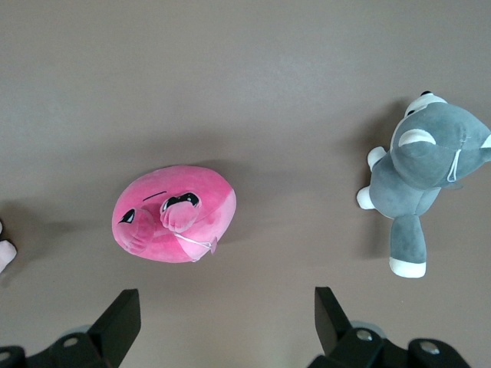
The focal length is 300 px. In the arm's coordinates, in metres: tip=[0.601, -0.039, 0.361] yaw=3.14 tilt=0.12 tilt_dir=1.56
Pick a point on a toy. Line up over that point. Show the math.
Toy: pixel (173, 214)
Spot straight below the gripper: (238, 170)
Error right in the image ≈ -0.073 m
Error up in the image ≈ -0.014 m
Image right, in the arm's axes = (cos(yaw), sin(yaw)) = (cos(3.14), sin(3.14)) = (-1.000, 0.002)
Image up, in the arm's axes = (-sin(yaw), cos(yaw)) = (-0.002, -1.000)
Move = error right × image right + error up × image up = -0.073 × (-1.000, 0.002) + (-0.014) × (-0.002, -1.000) = (0.073, 0.014) m
New position = tip + move = (0.601, -0.039) + (0.073, 0.014) = (0.674, -0.025) m
Distance to move = √(0.073² + 0.014²) = 0.074 m
Lined up already (within 0.02 m)? 0.074 ≥ 0.02, so no
